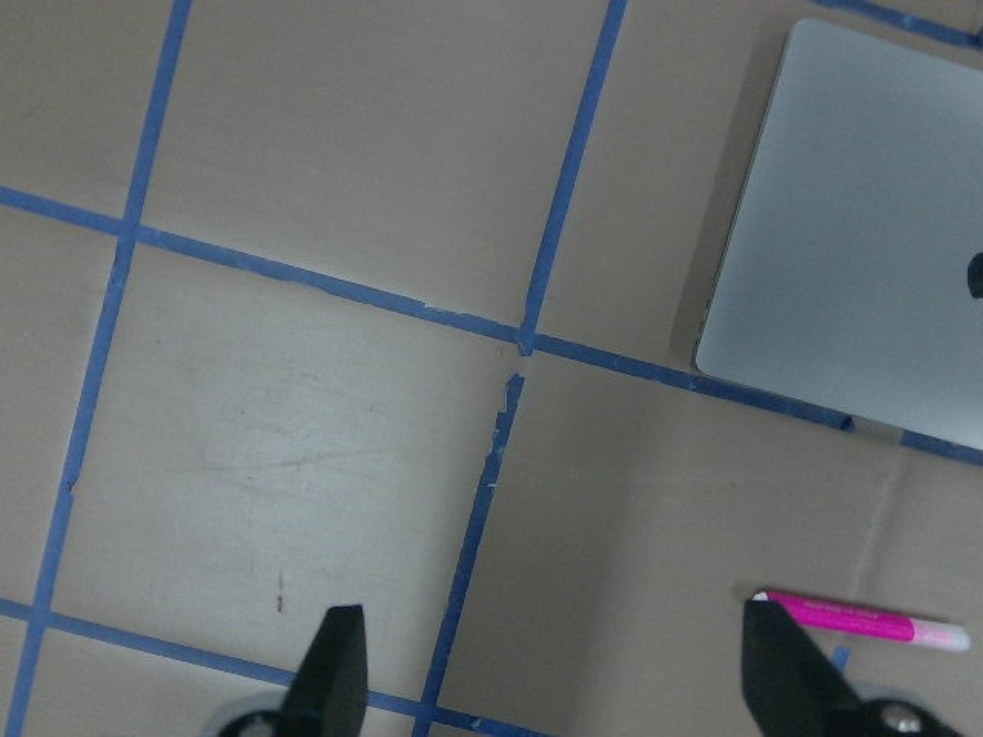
### In which direction and by how much should the end effector translate sideways to align with the magenta pen at pixel (814,613)? Give it in cm.
17.9 cm right

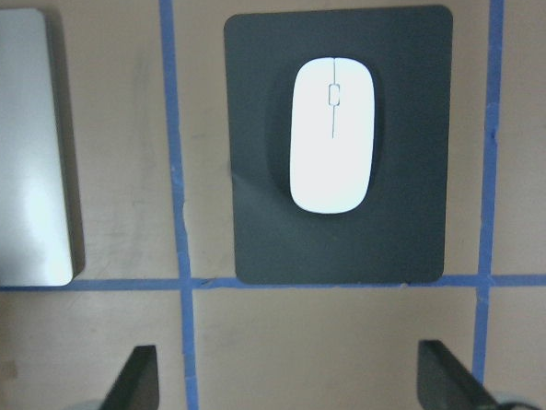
### In which direction and by how much should the end effector translate sideways to align with the white mouse at pixel (331,131)? Give it in cm.
4.3 cm right

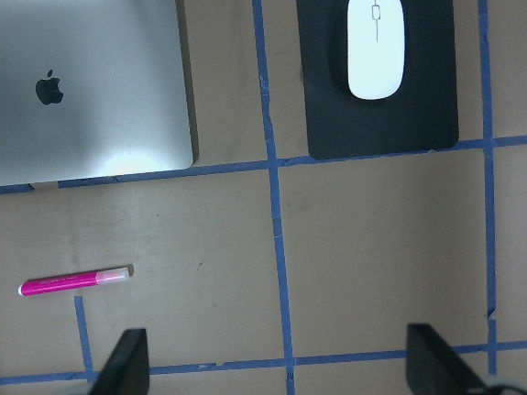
### In which direction and by how much should the end effector translate sideways to align with the magenta pen at pixel (67,282)? Give it in cm.
22.2 cm left

